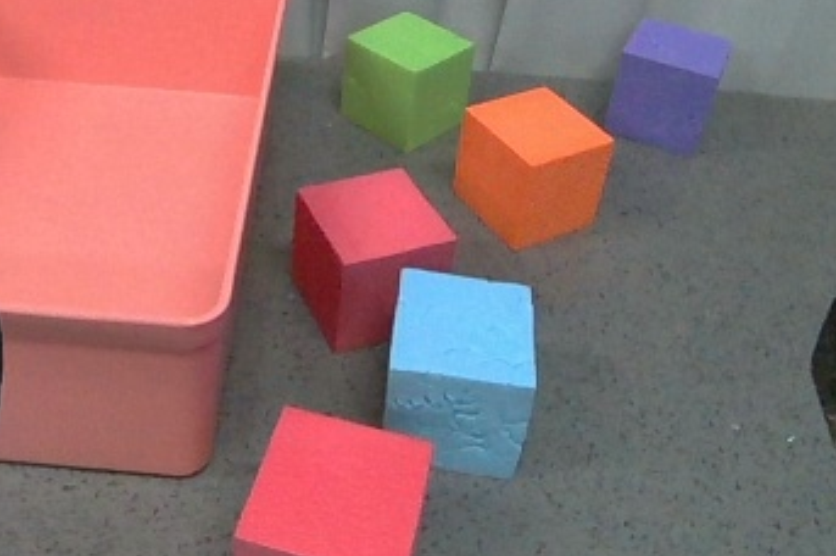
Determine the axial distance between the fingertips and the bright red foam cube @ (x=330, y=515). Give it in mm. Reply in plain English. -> The axial distance from the jaws to the bright red foam cube @ (x=330, y=515) is 148 millimeters.
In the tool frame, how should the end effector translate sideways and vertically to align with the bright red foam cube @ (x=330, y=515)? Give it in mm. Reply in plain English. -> To line the gripper up with the bright red foam cube @ (x=330, y=515) in its own frame, it should move 3 millimeters left and 209 millimeters down.
